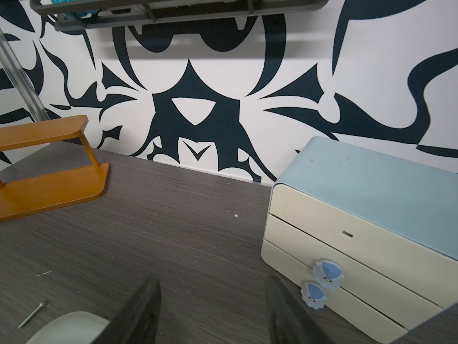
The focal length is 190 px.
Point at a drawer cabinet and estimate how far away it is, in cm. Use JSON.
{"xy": [368, 222], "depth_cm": 18.0}
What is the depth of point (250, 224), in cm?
38.2
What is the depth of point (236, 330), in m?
0.254
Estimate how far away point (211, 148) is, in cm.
50.3
